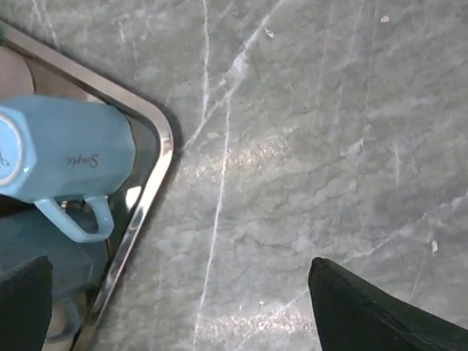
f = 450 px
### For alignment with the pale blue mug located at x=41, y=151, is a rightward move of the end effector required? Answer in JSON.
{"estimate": false}

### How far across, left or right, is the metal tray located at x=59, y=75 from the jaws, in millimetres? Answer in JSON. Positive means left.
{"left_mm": 120}

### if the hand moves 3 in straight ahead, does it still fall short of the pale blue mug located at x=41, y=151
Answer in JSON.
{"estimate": true}

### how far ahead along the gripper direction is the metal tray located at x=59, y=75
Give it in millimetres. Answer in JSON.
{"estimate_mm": 269}

